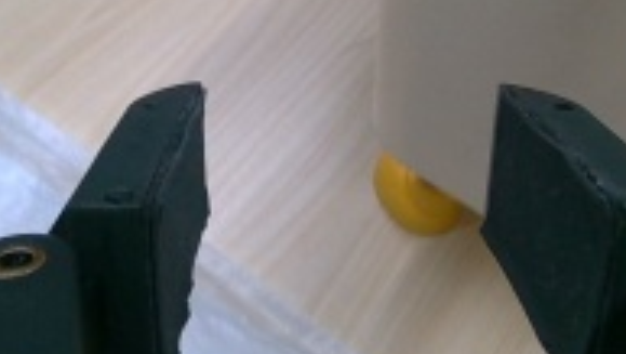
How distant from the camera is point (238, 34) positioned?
389 mm

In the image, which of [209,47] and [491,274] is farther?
[209,47]

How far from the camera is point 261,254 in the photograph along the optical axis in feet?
1.04

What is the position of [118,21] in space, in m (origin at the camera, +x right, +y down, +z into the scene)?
(-0.112, -0.090, 0.393)

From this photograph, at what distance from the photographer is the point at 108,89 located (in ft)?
1.20

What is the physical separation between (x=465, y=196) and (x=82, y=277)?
0.19 meters

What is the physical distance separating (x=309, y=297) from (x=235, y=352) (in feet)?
0.13

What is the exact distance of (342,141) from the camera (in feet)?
1.15

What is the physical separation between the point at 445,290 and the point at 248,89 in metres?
0.14

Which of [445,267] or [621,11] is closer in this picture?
[621,11]

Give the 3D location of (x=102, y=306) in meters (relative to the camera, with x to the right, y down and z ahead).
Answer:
(-0.023, 0.014, 0.078)

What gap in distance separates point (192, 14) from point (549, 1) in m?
0.27

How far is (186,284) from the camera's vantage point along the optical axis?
92 millimetres

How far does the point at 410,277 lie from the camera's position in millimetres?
314

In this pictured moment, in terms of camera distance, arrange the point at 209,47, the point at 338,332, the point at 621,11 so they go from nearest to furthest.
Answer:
the point at 621,11
the point at 338,332
the point at 209,47

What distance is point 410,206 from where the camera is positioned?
31.8 cm

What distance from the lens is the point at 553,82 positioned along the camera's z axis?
18.8 centimetres

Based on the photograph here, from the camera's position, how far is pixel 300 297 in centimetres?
30.7

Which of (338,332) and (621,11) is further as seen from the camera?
(338,332)

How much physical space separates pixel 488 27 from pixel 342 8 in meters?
0.23

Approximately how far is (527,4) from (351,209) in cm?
17.2

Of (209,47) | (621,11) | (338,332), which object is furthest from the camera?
(209,47)

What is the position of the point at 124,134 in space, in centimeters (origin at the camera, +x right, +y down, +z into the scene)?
(-2.5, -0.6, 9.1)
